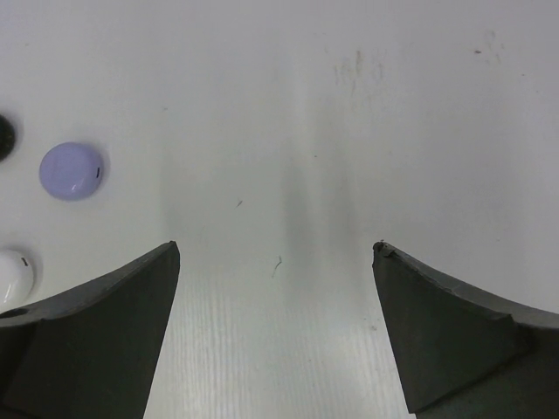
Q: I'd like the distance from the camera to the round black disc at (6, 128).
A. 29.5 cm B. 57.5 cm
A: A
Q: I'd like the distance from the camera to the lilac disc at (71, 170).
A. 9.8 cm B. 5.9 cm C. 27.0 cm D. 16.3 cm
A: C
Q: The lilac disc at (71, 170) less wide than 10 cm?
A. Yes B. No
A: A
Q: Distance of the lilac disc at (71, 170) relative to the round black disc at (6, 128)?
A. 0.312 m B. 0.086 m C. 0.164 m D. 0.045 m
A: B
